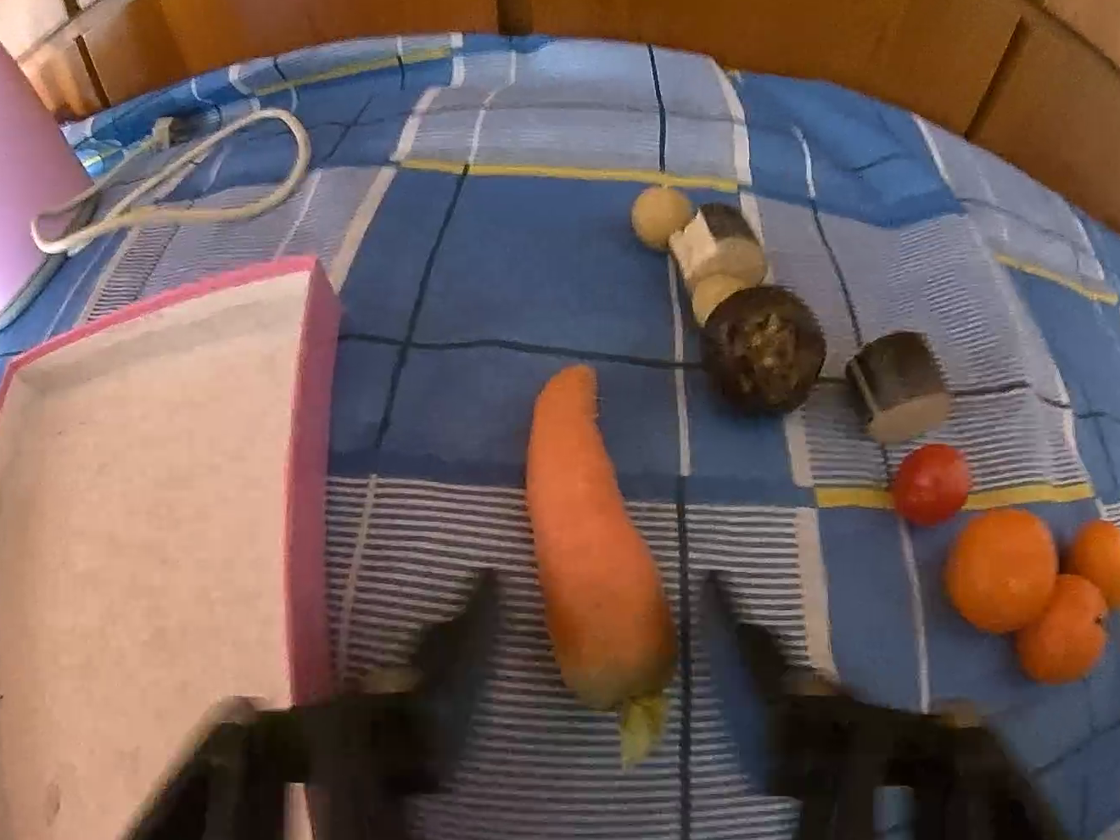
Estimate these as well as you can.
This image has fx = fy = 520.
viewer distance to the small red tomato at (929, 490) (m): 0.14
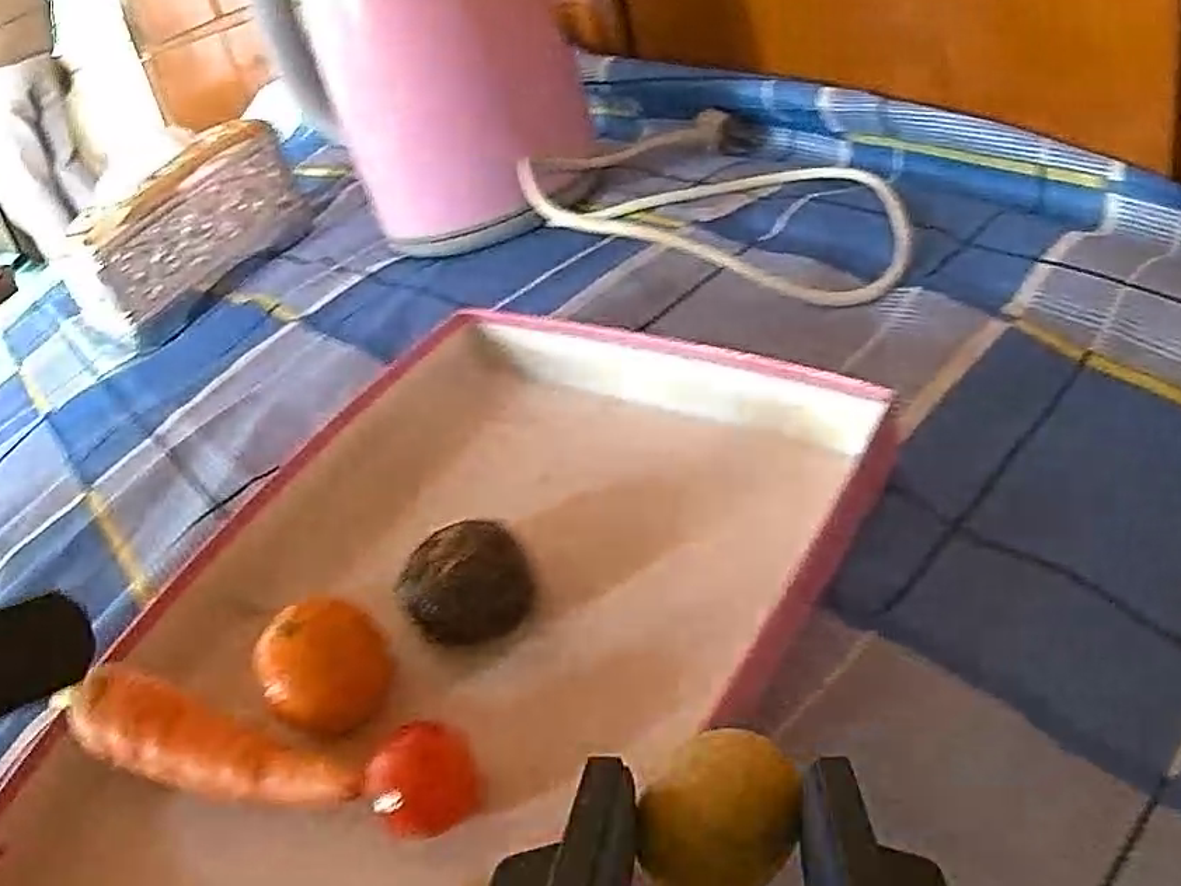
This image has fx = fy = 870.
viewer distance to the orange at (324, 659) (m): 0.22
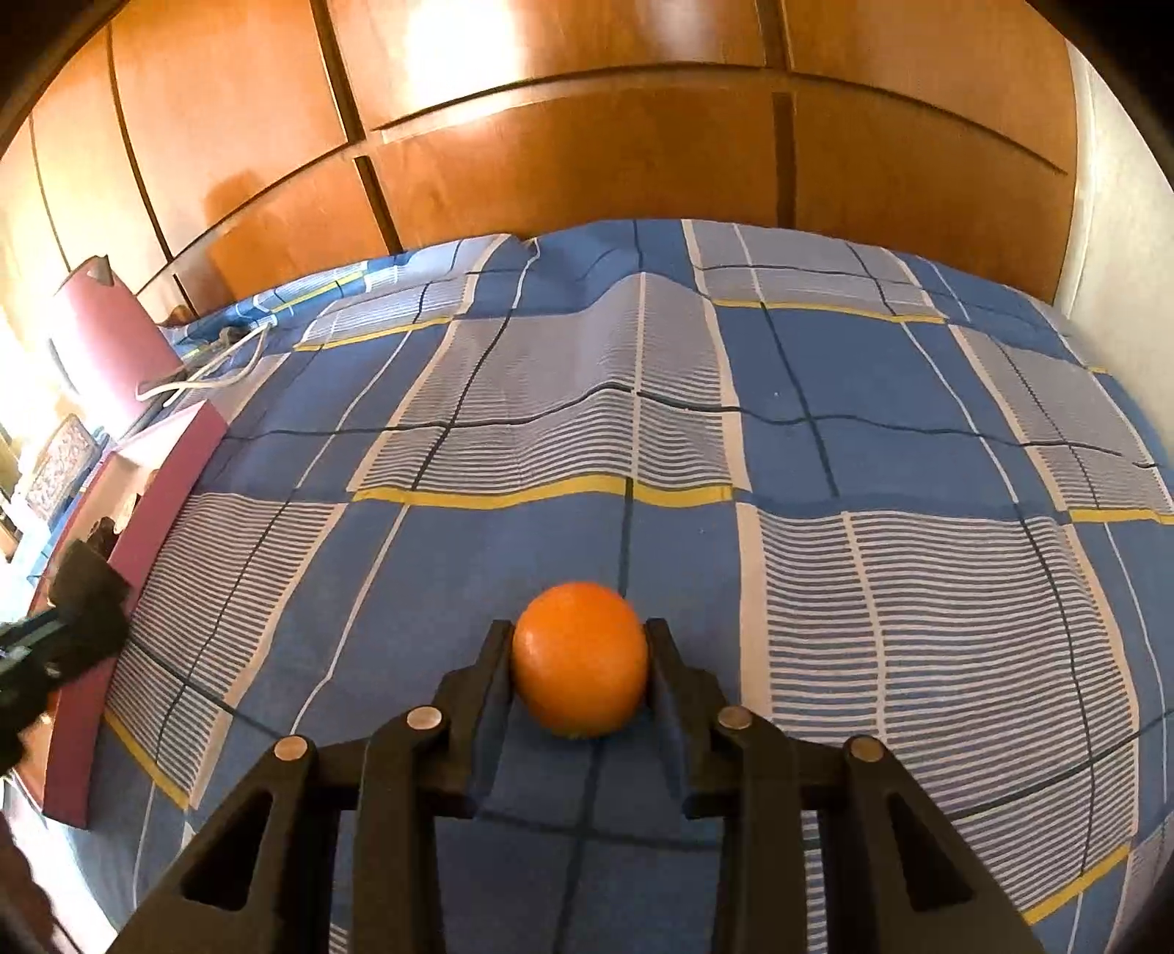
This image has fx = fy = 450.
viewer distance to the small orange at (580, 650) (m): 0.10
